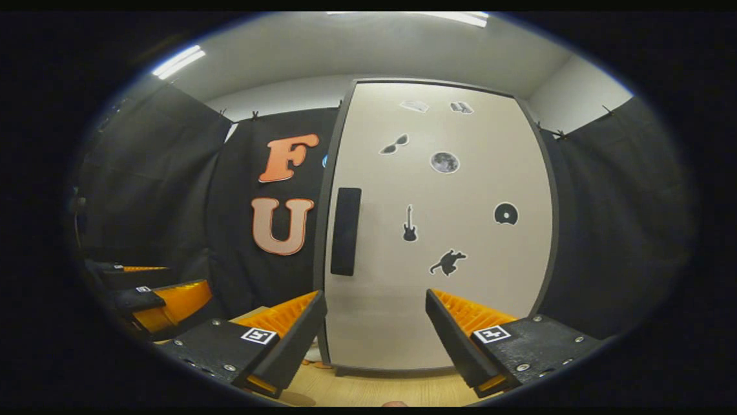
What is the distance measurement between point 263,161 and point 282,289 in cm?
70.7

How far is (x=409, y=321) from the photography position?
0.257m

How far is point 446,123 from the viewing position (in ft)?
1.089

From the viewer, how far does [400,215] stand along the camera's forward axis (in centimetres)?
29.5

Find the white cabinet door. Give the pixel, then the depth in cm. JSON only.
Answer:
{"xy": [399, 300], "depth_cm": 26.6}

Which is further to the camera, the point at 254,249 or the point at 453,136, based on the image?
the point at 254,249

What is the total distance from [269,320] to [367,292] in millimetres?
202

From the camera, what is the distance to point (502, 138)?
30.9 cm

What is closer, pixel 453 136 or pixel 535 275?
pixel 535 275

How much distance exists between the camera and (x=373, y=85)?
399mm

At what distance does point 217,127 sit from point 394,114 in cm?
103.5

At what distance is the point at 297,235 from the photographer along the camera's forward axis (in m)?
0.825

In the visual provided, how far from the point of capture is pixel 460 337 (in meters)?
0.073

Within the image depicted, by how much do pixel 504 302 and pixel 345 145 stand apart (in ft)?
1.316

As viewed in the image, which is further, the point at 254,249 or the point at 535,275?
the point at 254,249

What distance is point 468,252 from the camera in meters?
0.266

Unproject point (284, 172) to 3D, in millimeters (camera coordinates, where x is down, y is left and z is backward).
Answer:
(-188, 392, -891)

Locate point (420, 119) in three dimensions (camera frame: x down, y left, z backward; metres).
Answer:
(-0.187, -0.095, -0.342)
